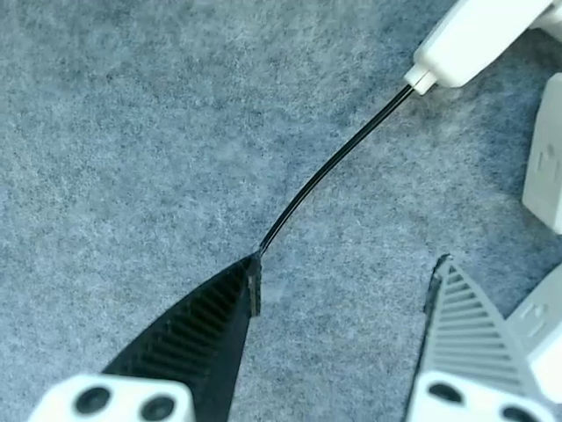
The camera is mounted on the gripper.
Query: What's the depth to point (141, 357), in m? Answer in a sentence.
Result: The depth of point (141, 357) is 0.086 metres.
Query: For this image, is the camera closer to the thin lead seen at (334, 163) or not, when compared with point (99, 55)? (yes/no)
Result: Yes
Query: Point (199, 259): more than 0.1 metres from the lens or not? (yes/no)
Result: Yes
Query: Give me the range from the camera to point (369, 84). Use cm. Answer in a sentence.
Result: The distance between the lens and point (369, 84) is 16.8 centimetres.
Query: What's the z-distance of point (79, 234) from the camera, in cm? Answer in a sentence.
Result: In this image, the depth of point (79, 234) is roughly 22.5 centimetres.
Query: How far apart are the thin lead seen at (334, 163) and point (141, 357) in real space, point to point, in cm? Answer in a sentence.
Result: The thin lead seen at (334, 163) and point (141, 357) sit about 11.3 centimetres from each other.
